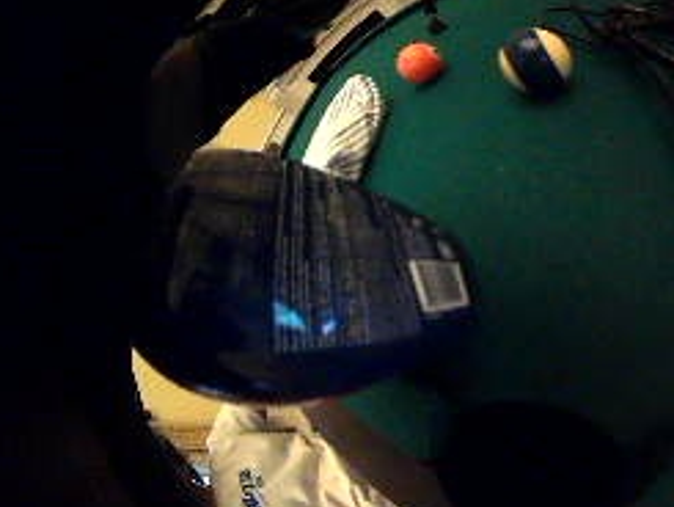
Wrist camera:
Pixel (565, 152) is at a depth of 7.9 cm.
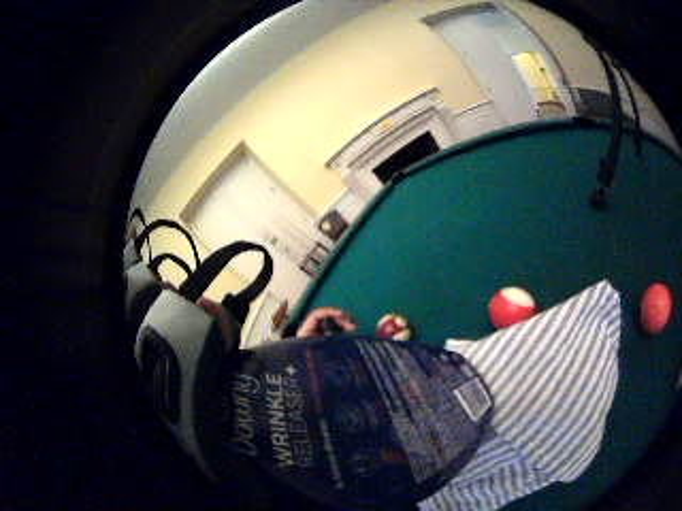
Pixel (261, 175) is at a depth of 215.2 cm.
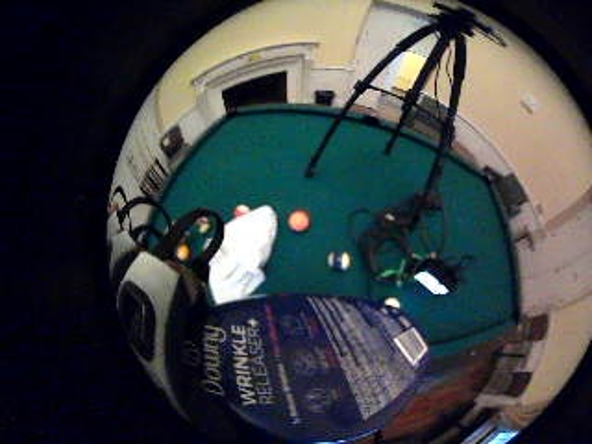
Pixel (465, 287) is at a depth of 42.3 cm.
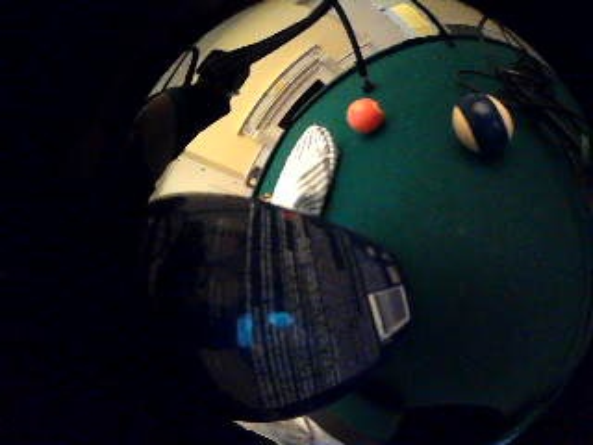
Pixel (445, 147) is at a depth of 12.8 cm.
